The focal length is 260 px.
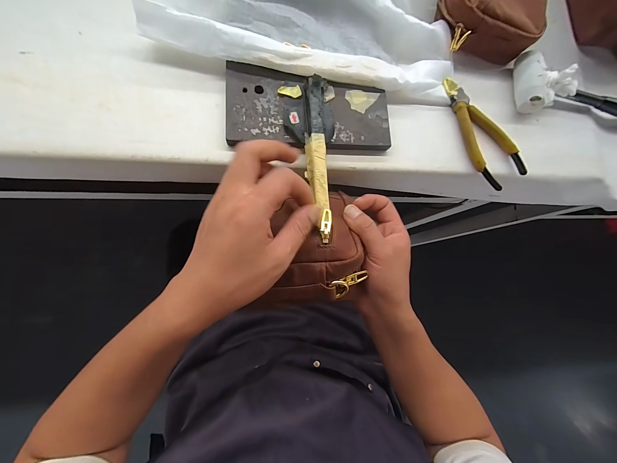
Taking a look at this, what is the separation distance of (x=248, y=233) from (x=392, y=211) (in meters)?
0.169

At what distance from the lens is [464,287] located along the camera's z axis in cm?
163.2

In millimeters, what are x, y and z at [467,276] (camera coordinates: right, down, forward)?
(979, 279, 1622)

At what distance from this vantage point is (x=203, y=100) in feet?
0.905

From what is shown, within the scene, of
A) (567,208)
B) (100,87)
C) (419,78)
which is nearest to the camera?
(100,87)

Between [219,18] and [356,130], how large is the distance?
186 mm

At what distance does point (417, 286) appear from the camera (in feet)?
6.057

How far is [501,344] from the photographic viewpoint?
1.354 metres

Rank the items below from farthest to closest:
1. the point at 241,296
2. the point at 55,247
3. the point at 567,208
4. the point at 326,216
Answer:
the point at 55,247 > the point at 567,208 > the point at 326,216 > the point at 241,296

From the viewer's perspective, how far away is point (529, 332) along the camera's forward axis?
129.1cm

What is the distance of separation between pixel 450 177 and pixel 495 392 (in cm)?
152.1

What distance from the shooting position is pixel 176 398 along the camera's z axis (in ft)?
1.312

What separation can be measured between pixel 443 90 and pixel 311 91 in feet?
0.567

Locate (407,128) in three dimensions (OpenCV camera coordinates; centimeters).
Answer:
(11.8, -12.3, 31.3)

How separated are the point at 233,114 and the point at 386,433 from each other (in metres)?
0.356

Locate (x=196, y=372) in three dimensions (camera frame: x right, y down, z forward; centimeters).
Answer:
(-17.4, 21.9, 40.8)

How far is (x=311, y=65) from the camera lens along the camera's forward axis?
27.9 centimetres

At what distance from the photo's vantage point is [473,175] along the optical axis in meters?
0.319

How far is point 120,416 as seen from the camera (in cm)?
24.4

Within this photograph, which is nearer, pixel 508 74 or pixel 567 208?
pixel 508 74

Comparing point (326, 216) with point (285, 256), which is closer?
point (285, 256)

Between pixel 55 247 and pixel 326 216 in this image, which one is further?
pixel 55 247

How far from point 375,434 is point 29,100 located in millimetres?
462
